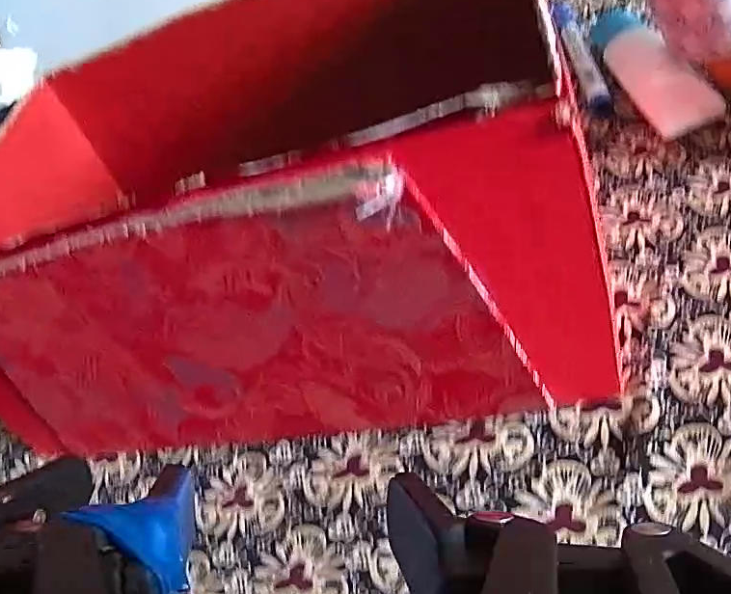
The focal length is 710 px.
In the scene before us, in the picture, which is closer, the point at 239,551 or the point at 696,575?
the point at 696,575

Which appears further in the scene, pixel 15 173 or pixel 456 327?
pixel 15 173

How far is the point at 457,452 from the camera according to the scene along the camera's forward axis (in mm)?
265

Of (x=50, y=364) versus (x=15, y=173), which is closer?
(x=50, y=364)

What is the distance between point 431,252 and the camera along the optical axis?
0.211m

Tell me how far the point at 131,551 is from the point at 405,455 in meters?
0.195

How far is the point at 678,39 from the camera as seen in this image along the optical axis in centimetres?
33.3

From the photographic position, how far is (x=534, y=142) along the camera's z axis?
18.4 centimetres

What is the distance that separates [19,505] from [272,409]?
4.99 inches

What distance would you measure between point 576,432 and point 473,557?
17.6 centimetres

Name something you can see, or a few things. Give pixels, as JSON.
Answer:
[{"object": "blue marker", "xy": [580, 60]}]

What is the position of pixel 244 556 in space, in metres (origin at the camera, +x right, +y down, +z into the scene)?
(-0.046, 0.102, 0.267)

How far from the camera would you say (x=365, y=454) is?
28.2 cm

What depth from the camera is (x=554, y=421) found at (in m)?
0.261

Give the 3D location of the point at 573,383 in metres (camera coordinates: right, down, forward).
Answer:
(0.076, 0.031, 0.252)

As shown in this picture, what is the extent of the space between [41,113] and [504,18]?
0.875ft

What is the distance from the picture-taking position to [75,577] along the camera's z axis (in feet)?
0.235

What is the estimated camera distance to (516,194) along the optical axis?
195 mm
